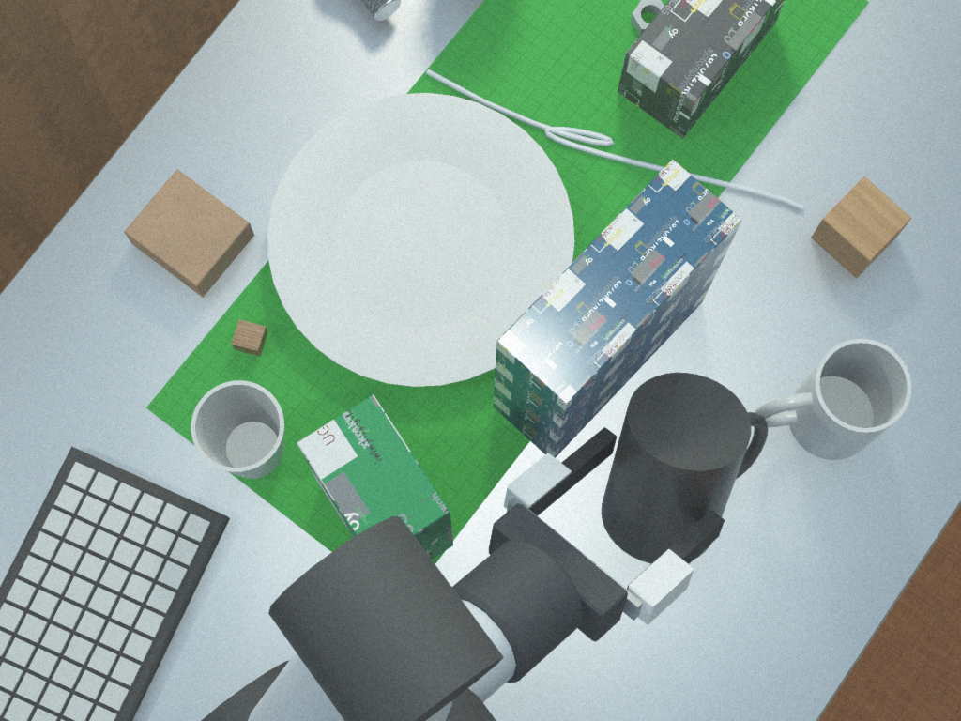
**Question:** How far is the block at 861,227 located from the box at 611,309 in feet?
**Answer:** 0.9

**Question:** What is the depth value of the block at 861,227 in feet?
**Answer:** 4.2

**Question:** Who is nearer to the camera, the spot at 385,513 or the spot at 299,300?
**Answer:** spot at 385,513

